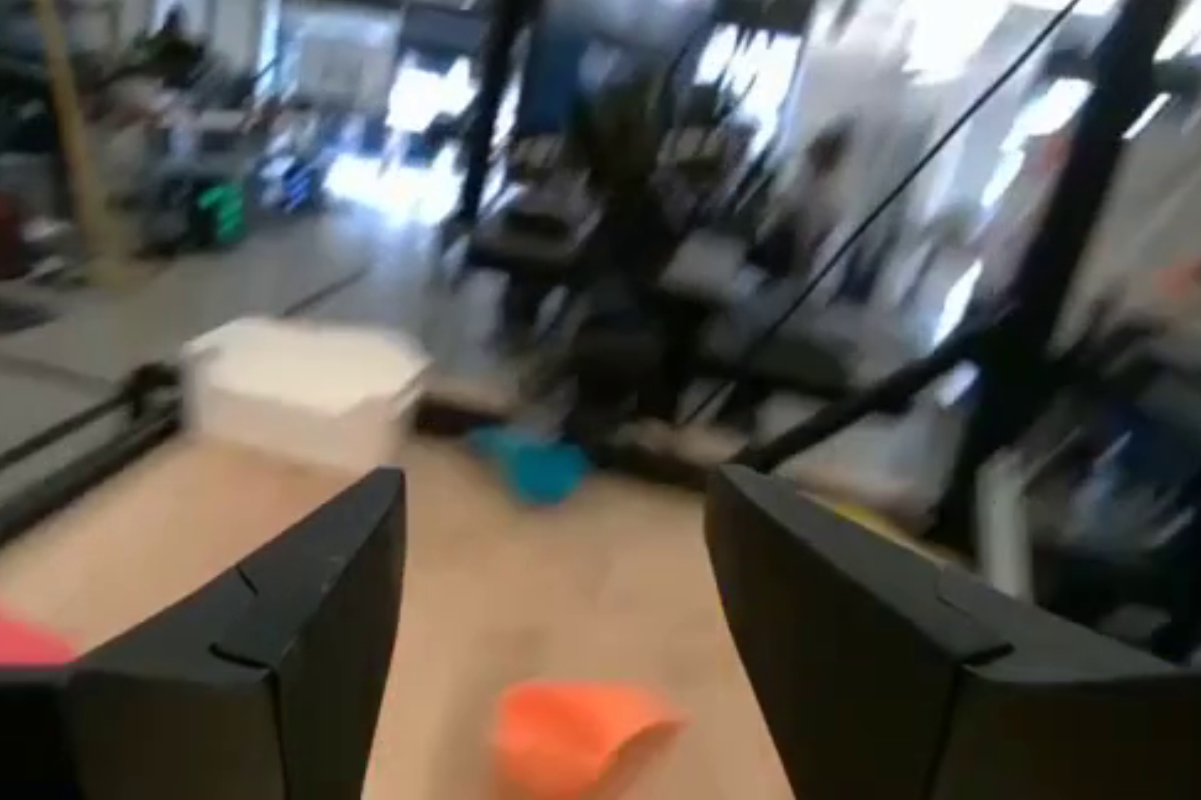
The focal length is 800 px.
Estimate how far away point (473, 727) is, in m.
0.43
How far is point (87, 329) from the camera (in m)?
3.28
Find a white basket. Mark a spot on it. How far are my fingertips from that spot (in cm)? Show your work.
Where the fingertips would meet: pixel (560, 502), depth: about 11.0 cm
White basket: pixel (295, 406), depth: about 68.2 cm
Ahead = object depth - fingertip depth = 68.2 - 11.0 = 57.2 cm
Right of the fingertips: about -17.3 cm
Down from the fingertips: about 1.8 cm
Straight-line distance = sqrt(ahead^2 + right^2 + down^2) = sqrt(57.2^2 + (-17.3)^2 + 1.8^2) = 59.8 cm
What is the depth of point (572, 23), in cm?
105.5
